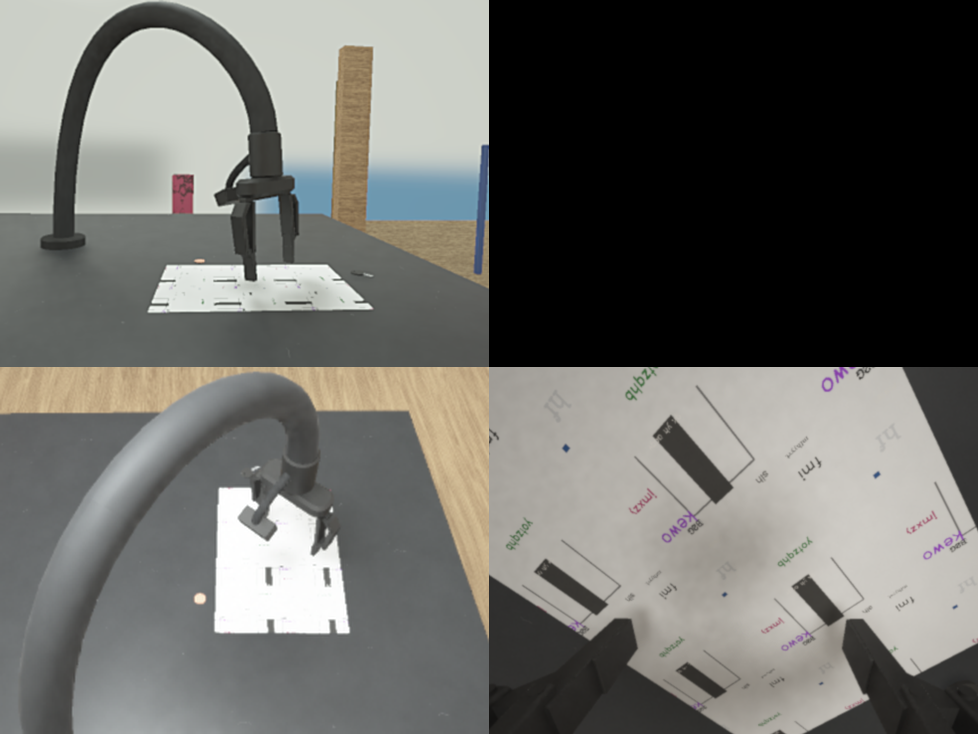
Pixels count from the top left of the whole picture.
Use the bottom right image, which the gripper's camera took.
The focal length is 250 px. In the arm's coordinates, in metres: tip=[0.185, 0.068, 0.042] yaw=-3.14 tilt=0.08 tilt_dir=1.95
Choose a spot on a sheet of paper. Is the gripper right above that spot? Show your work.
Sheet of paper: at (727, 494)
Where the gripper would land: (741, 603)
Gap right in the image ~ -0.005 m
Gap up in the image ~ 0.061 m
Image right, in the arm's axes = (cos(yaw), sin(yaw)) = (cos(-3.14), sin(-3.14)) = (-1.000, -0.002)
Image up, in the arm's axes = (-sin(yaw), cos(yaw)) = (0.002, -1.000)
Move = gap right * image right + gap up * image up = -0.005 * (-1.000, -0.002) + 0.061 * (0.002, -1.000) = (0.005, -0.061) m
New position = tip + move = (0.185, 0.068) + (0.005, -0.061) = (0.190, 0.007) m
Distance to move = sqrt(0.005**2 + (-0.061)**2) = 0.061 m
Lined up (within 0.02 m)? 0.061 >= 0.02, so no
